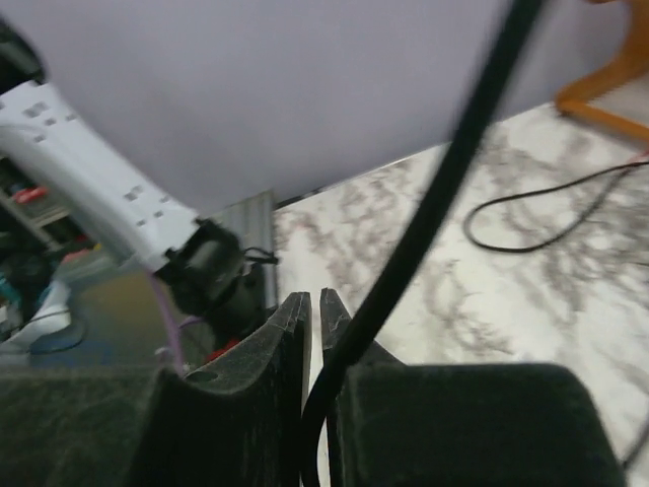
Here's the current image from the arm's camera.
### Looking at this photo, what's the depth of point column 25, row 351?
Approx. 61.8 centimeters.

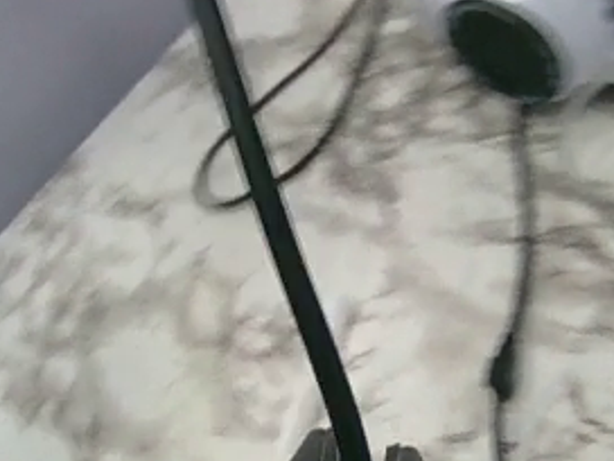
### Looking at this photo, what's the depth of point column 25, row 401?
Approx. 55.9 centimeters.

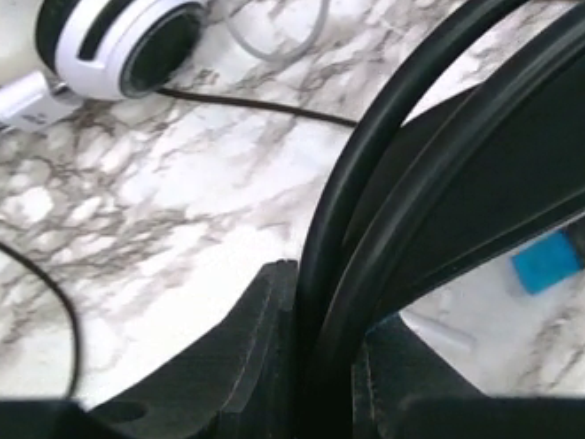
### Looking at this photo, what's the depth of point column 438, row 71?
Approx. 11.3 centimeters.

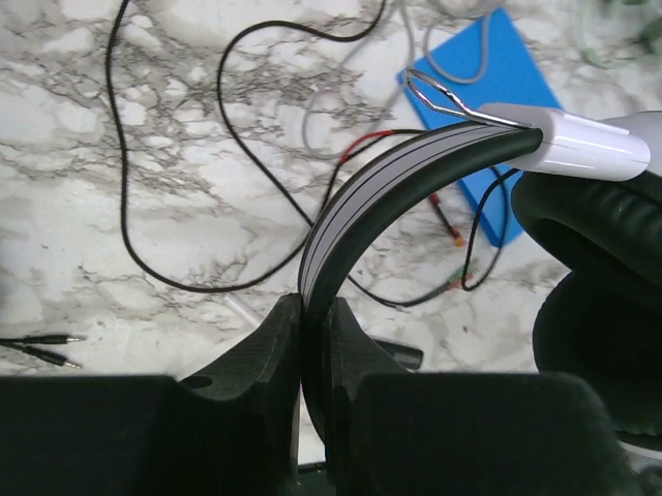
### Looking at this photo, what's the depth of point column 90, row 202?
Approx. 35.9 centimeters.

